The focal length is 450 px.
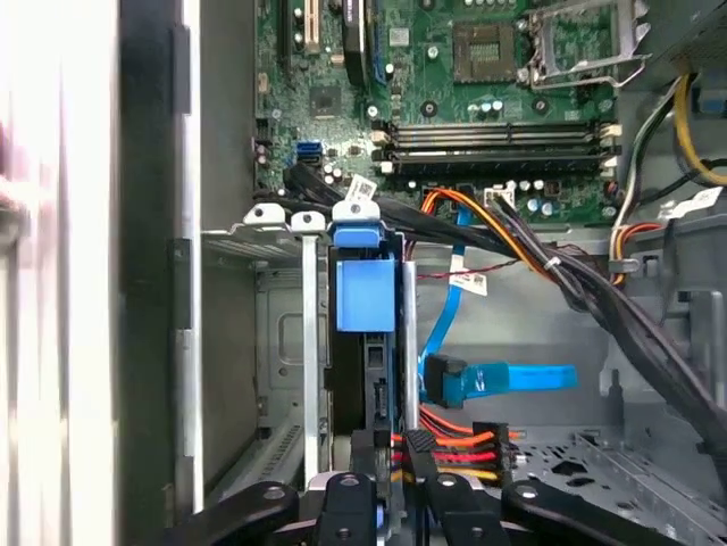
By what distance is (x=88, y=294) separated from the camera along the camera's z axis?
1.105 feet

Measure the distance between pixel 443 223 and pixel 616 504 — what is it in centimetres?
16.5

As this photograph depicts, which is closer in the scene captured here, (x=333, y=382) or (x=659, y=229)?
(x=333, y=382)

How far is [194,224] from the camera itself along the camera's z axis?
16.1cm

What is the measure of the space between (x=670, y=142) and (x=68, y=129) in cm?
43.7

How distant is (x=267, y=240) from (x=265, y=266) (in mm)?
126

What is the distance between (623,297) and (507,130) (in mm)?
133

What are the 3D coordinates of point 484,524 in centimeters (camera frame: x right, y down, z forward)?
(2.6, 5.1, 9.2)

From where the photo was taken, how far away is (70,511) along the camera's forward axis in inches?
13.17

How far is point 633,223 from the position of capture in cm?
30.7

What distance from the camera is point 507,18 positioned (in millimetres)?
307

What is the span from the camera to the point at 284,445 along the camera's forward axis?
0.26m

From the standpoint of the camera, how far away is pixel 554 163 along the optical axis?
0.931 ft

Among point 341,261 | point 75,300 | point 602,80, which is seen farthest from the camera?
point 75,300

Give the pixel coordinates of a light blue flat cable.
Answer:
(507, 379)

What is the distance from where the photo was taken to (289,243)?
0.22 m

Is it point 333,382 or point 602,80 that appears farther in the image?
point 602,80

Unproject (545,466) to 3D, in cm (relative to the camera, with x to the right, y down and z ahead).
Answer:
(11.2, 11.4, 27.1)
